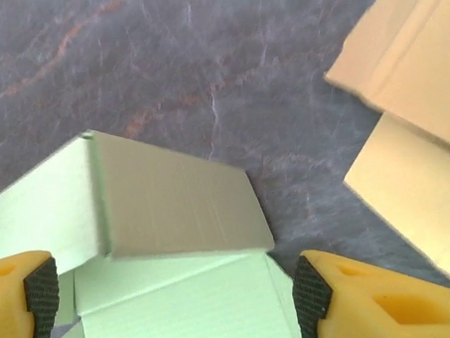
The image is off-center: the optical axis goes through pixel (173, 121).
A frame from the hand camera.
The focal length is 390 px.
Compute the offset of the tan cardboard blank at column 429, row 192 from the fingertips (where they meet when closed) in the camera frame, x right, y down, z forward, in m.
[0.089, -0.011, 0.042]
